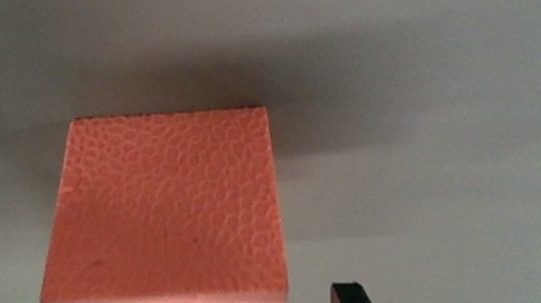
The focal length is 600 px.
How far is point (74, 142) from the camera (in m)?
0.182
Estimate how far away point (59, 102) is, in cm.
18.4
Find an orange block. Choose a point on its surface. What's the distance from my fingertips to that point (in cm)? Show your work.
Where the fingertips would meet: at (156, 295), depth: about 16.4 cm
Orange block: at (166, 288), depth: about 14.7 cm
Ahead = object depth - fingertip depth = 14.7 - 16.4 = -1.7 cm
Right of the fingertips: about 0.4 cm
Down from the fingertips: about -0.8 cm
Distance = sqrt(ahead^2 + right^2 + down^2) = sqrt((-1.7)^2 + 0.4^2 + (-0.8)^2) = 1.9 cm
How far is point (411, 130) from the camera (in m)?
0.193
